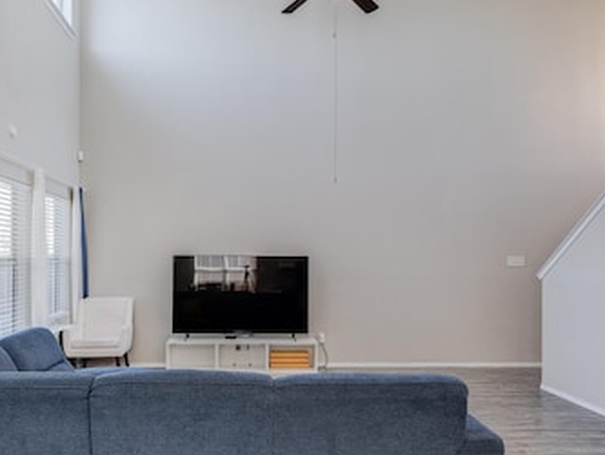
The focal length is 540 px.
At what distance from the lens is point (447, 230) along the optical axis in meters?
6.95

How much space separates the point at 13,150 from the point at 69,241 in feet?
5.67

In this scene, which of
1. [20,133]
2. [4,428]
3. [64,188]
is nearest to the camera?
[4,428]

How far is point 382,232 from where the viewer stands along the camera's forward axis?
22.5 ft

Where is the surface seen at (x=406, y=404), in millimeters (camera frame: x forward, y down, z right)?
(2313, 757, 431)

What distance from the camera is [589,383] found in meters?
5.15

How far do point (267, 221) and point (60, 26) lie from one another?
3176 mm

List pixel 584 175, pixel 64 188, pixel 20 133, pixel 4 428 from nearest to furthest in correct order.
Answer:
pixel 4 428
pixel 20 133
pixel 64 188
pixel 584 175

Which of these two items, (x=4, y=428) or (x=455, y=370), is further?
(x=455, y=370)

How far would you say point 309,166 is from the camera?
22.3 feet

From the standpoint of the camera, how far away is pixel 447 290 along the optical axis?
6.89 m

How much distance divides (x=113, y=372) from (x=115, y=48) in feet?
17.3

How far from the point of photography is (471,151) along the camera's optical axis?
706 centimetres

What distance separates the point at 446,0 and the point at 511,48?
1011 millimetres

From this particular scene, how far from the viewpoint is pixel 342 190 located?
684 centimetres

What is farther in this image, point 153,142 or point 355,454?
point 153,142

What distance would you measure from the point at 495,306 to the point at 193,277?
3745 mm

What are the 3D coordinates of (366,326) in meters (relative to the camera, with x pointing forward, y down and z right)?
(6.73, 1.24, 0.76)

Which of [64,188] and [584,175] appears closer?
[64,188]

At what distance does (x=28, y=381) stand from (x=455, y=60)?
6.40 m

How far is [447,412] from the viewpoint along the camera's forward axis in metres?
2.33

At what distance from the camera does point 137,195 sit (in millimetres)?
6518

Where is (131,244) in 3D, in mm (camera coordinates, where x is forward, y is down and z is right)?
(6455, 218, -2109)
